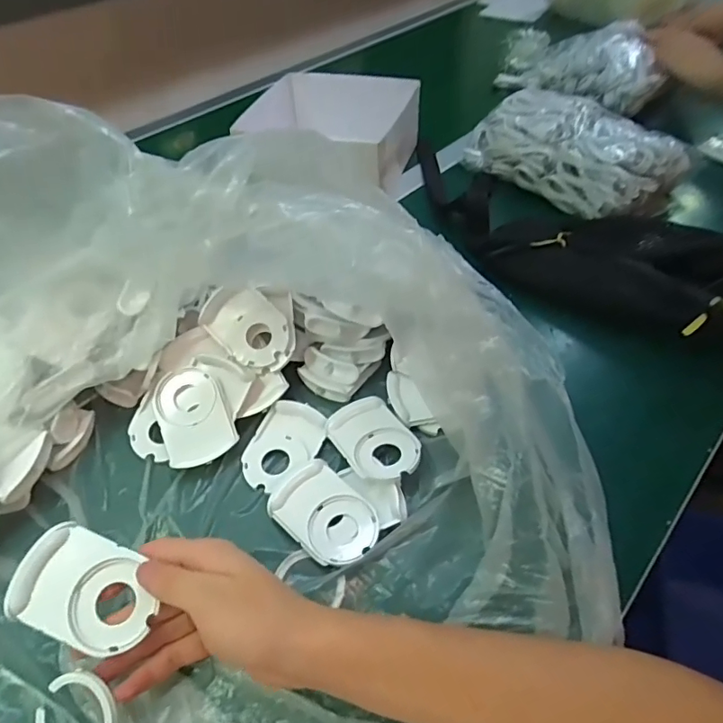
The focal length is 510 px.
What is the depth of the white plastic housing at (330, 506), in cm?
38.5
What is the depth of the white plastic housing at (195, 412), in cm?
43.8
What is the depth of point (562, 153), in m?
0.615
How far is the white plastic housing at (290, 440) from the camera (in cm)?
42.9
